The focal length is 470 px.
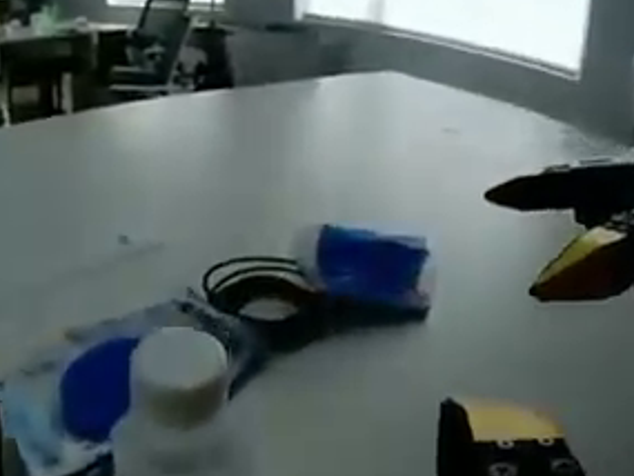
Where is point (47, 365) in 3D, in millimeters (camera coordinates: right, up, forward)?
(-213, -111, 330)

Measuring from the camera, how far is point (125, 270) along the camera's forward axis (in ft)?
1.59

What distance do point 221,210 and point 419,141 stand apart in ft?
1.68

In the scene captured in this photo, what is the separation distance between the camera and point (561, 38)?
1841 mm

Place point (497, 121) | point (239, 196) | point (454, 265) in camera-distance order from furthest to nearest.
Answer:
point (497, 121), point (239, 196), point (454, 265)

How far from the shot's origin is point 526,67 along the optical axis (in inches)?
78.23

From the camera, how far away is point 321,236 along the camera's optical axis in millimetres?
475

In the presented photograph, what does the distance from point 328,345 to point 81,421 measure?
0.22 metres

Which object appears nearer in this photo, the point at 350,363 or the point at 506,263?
the point at 350,363

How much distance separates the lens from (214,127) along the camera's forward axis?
0.93m

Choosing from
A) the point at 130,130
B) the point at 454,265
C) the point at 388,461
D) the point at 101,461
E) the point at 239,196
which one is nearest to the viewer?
the point at 101,461

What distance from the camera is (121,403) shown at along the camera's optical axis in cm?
31.8

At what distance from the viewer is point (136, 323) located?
15.65 inches

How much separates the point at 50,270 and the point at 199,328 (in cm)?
20.1

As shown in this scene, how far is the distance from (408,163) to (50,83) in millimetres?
2861

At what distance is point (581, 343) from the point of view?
1.455 ft

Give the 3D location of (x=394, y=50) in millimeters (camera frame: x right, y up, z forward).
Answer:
(451, 1010, 2422)

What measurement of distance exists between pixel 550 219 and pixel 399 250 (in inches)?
14.41

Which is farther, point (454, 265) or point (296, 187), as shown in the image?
point (296, 187)

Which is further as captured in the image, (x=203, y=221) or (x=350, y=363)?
(x=203, y=221)

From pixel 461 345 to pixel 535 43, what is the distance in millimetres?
2024

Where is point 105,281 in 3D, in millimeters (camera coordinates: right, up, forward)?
(-220, -50, 460)

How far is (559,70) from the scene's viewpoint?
1.91 metres
